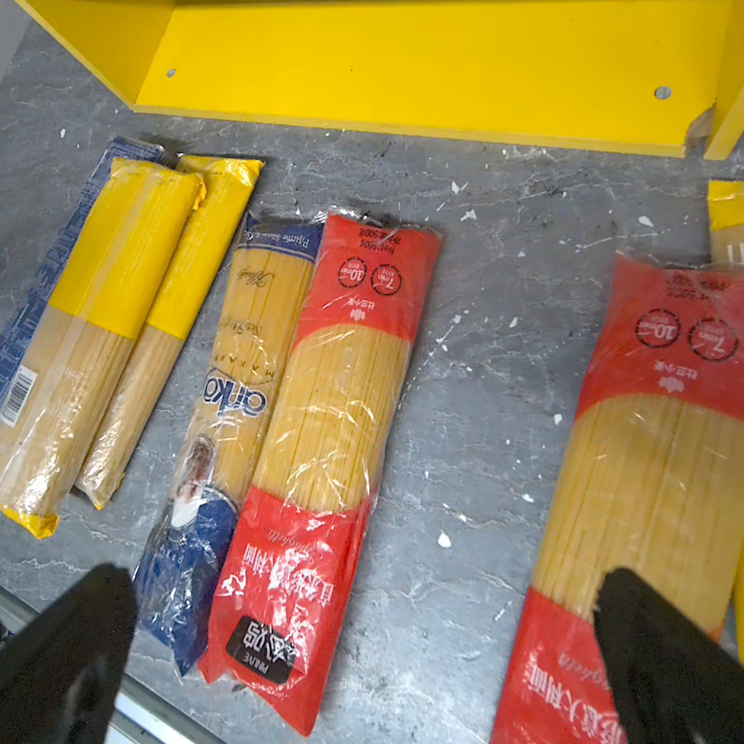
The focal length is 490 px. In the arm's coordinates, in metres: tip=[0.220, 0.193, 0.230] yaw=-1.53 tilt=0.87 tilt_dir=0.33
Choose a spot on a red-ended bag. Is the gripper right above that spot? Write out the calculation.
Red-ended bag: pixel (295, 552)
Spot straight below the gripper: (475, 527)
Gap right in the picture ~ -0.103 m
Gap up in the picture ~ -0.013 m
Picture right, in the arm's axes = (cos(yaw), sin(yaw)) = (cos(-1.53), sin(-1.53)) = (0.041, -0.999)
Picture up, in the arm's axes = (-sin(yaw), cos(yaw)) = (0.999, 0.041)
Move = gap right * picture right + gap up * picture up = -0.103 * (0.041, -0.999) + (-0.013) * (0.999, 0.041) = (-0.017, 0.102) m
Target = tip + move = (0.220, 0.193) + (-0.017, 0.102) = (0.203, 0.295) m
Distance to move = sqrt((-0.017)**2 + 0.102**2) = 0.103 m
Lined up (within 0.02 m)? 0.103 >= 0.02, so no
